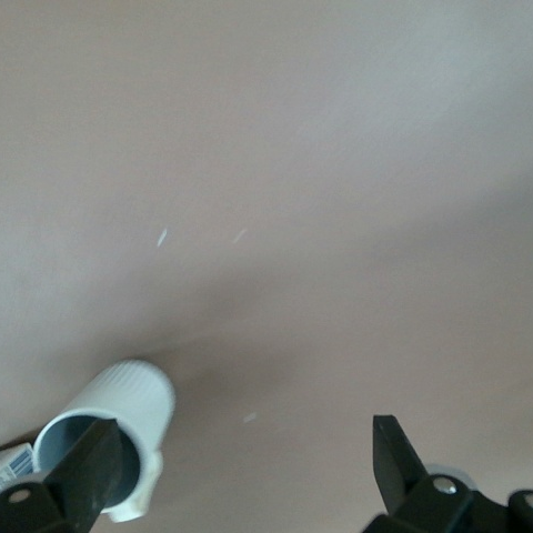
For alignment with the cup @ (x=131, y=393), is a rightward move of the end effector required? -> No
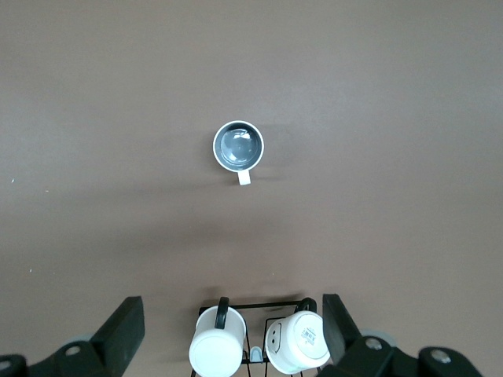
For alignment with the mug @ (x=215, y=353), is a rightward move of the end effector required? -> No
